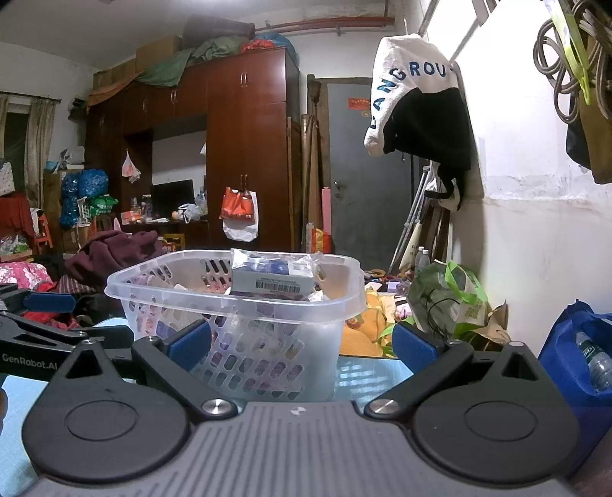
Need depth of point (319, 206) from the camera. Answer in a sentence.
Along the camera's viewing axis, point (319, 206) is 2.69 m out.

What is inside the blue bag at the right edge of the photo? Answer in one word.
Bottle

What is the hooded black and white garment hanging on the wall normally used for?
Wearing on the upper body

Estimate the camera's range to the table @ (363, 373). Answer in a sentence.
The table @ (363, 373) lies at roughly 0.33 m from the camera.

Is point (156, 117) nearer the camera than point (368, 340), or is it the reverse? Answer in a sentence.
Comparing how far point (156, 117) and point (368, 340) are from the camera, the nearer is point (368, 340).

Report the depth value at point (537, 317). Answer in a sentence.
The estimated depth of point (537, 317) from the camera is 0.56 m.

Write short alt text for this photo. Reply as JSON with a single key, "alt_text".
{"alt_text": "A robot gripper in front of a translucent plastic basket in a cluttered room with a tall brown cabinet and a grey door."}

